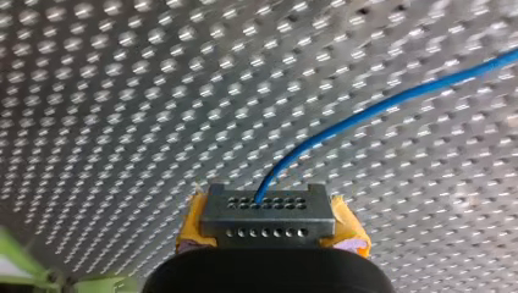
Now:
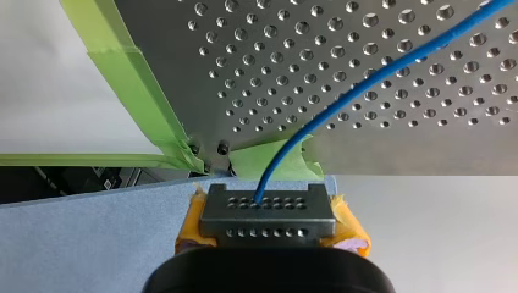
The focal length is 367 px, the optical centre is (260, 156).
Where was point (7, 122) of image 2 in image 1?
out of view
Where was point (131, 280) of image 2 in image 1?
out of view
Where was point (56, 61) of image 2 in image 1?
out of view
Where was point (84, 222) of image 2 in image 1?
out of view
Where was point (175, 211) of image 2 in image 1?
out of view
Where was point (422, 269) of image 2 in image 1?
out of view
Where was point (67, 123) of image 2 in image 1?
out of view
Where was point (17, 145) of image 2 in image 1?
out of view
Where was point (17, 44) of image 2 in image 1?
out of view
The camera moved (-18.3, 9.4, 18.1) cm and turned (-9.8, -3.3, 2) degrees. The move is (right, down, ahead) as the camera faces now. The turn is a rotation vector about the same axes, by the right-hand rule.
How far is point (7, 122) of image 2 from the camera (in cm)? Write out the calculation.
In image 1: out of view, so can't triangulate
Depth by eye ~ 38.1 cm
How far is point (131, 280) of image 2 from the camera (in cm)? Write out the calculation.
In image 1: out of view, so can't triangulate
Depth by eye ~ 51.6 cm
